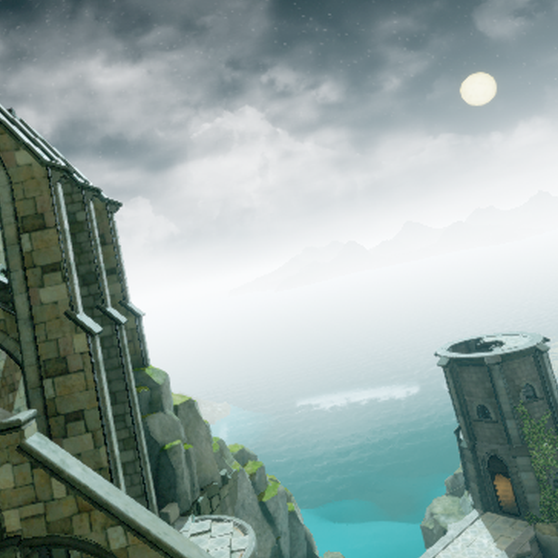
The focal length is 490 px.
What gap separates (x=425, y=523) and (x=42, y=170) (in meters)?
36.3

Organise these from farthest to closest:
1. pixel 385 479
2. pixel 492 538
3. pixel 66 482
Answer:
1. pixel 385 479
2. pixel 492 538
3. pixel 66 482

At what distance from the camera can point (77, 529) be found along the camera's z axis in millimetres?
13709

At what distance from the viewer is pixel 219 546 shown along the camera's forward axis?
69.6ft

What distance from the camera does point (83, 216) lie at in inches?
857

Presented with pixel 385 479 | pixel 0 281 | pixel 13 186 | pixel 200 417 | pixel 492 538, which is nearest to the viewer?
pixel 13 186

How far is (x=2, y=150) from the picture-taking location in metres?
17.4

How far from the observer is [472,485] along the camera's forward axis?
120ft

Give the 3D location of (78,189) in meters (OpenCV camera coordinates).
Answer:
(-9.44, -4.29, 21.73)

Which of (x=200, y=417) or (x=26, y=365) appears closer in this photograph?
(x=26, y=365)

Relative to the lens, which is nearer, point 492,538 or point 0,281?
point 0,281

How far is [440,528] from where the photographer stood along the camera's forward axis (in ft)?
119

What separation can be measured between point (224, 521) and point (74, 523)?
10.9 metres

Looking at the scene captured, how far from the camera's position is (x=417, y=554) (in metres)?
46.8

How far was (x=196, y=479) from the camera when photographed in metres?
26.0

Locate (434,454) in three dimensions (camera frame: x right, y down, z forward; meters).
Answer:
(23.14, 25.79, 83.63)

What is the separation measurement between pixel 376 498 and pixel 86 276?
51529 millimetres

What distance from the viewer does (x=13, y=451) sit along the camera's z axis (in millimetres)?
13526

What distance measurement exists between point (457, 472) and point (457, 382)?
12.3m

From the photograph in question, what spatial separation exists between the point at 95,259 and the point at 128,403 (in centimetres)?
650

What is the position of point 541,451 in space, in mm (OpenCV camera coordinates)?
(15861, 10091, 34175)

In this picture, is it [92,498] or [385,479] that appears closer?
[92,498]

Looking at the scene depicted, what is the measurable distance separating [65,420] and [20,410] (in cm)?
681
